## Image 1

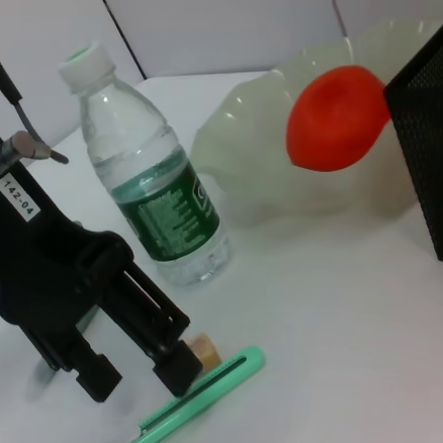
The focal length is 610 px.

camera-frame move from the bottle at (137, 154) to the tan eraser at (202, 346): 4.0 cm to the right, 12.0 cm down and 2.7 cm back
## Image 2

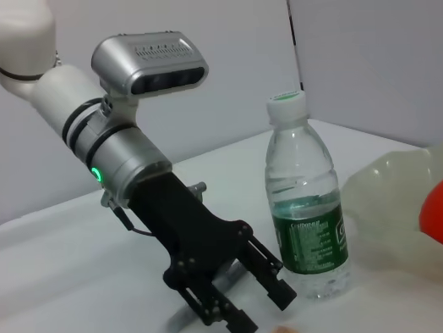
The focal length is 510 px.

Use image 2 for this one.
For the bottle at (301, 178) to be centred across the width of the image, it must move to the left.
